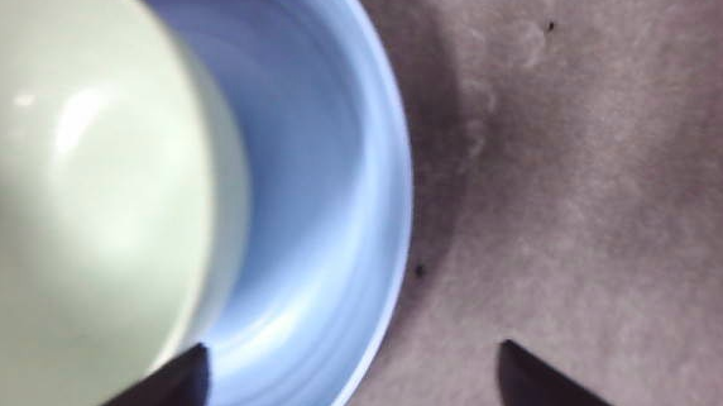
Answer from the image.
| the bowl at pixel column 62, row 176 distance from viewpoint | 0.22 m |
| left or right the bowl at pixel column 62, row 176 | left |
